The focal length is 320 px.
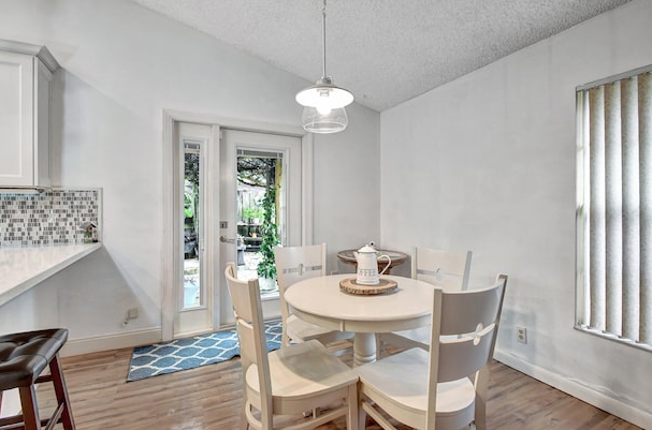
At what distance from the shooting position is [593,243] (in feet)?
6.54

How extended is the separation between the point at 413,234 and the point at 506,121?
4.63 ft

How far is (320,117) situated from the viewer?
6.68 feet

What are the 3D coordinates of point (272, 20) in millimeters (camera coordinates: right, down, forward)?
(-448, -1630, 2711)

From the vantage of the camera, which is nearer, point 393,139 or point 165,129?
point 165,129

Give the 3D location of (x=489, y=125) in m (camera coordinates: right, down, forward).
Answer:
(1.33, -0.73, 2.62)

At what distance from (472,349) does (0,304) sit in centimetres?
167

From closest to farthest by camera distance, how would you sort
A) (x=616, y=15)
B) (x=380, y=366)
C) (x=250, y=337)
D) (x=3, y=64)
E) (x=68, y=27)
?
1. (x=250, y=337)
2. (x=380, y=366)
3. (x=616, y=15)
4. (x=3, y=64)
5. (x=68, y=27)

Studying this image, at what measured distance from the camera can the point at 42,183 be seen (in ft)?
7.96

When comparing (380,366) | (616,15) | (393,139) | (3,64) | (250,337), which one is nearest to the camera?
(250,337)

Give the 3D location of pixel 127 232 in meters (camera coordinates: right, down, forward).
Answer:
(-1.72, 0.15, 2.83)

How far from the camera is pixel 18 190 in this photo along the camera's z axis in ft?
7.94

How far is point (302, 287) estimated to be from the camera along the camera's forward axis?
6.23 ft

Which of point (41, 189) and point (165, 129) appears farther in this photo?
point (165, 129)

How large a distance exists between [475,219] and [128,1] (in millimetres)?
3549

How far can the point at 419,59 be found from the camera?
109 inches

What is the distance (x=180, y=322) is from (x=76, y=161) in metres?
1.66

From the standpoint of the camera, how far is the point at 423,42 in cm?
254

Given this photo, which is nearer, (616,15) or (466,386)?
(466,386)

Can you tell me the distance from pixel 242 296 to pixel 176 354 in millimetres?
1839

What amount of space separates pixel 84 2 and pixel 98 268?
7.30 feet

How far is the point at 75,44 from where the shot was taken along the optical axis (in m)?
2.68

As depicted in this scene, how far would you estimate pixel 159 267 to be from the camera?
293 centimetres
